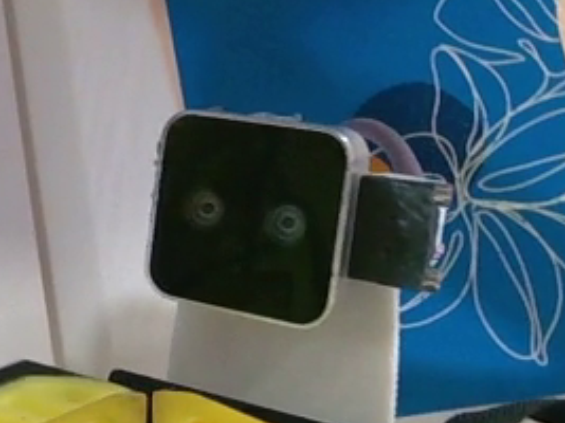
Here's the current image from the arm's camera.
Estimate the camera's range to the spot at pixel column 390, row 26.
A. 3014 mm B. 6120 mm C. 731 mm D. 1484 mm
C
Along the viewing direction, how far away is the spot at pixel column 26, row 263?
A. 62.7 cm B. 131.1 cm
A
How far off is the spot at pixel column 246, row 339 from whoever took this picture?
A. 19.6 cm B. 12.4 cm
A
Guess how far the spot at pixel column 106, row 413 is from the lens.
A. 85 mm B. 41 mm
A
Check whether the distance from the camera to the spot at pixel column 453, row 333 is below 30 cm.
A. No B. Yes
A
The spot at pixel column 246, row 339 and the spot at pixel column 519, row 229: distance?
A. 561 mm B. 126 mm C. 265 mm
A
